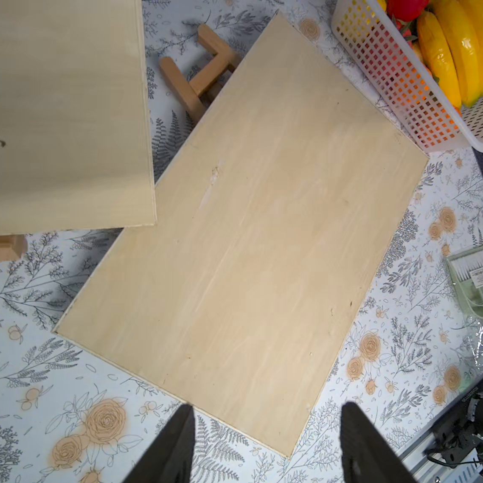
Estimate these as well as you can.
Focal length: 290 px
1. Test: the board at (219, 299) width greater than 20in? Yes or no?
No.
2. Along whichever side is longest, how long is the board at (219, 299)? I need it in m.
The maximum extent of the board at (219, 299) is roughly 0.436m.
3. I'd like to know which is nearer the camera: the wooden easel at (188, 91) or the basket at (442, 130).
Of the wooden easel at (188, 91) and the basket at (442, 130), the one in front from the camera's view is the wooden easel.
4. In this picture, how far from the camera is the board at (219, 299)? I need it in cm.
From where the picture was taken, the board at (219, 299) is about 32.7cm away.
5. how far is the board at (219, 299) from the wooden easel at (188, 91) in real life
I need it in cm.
Between the wooden easel at (188, 91) and the board at (219, 299), the distance is 26.0cm.
